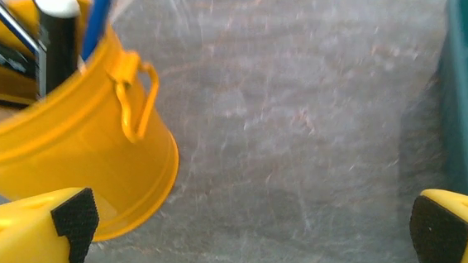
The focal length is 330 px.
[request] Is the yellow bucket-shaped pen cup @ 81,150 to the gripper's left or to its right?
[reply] Left.
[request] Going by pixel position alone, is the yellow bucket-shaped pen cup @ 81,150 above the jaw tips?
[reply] Yes.
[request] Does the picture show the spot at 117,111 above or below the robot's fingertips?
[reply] Above.
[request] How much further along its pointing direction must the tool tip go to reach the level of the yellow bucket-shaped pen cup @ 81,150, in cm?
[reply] Approximately 4.4 centimetres.
